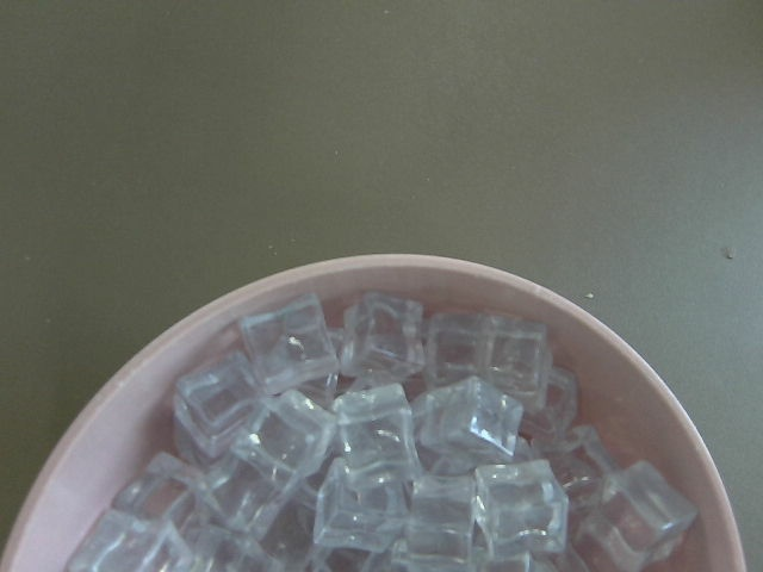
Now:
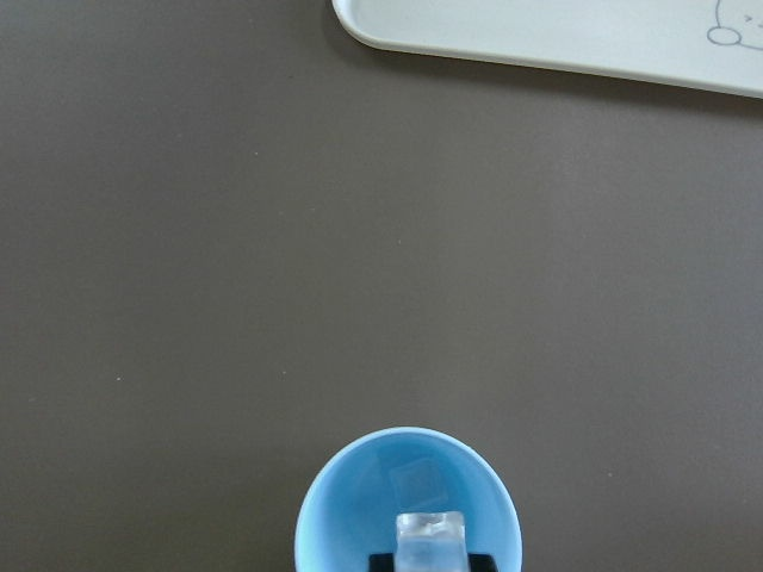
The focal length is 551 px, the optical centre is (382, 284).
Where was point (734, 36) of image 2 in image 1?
out of view
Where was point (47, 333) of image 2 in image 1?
out of view
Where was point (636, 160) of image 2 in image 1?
out of view
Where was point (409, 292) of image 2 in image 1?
out of view
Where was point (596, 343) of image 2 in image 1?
out of view
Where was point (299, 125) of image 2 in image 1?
out of view
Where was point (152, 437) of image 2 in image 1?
out of view
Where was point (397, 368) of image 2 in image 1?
out of view
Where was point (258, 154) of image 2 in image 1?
out of view
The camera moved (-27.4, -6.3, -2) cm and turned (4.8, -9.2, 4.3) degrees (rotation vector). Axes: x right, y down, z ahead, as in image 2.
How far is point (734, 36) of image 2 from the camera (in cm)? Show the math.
Match in image 1: out of view, so can't triangulate
Depth by eye ≈ 31.6 cm
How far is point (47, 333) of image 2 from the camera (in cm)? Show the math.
Match in image 1: out of view, so can't triangulate
Depth by eye ≈ 28.5 cm
